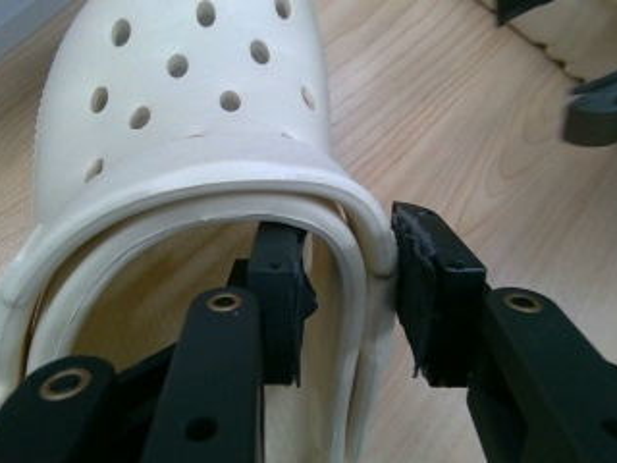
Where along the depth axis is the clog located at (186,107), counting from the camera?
Around 100 millimetres
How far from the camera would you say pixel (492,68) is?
Around 242 millimetres
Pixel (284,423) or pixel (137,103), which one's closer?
Pixel (137,103)
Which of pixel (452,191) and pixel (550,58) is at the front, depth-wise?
Pixel (452,191)
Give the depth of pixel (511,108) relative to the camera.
Around 237 millimetres
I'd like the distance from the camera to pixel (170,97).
Around 101 millimetres
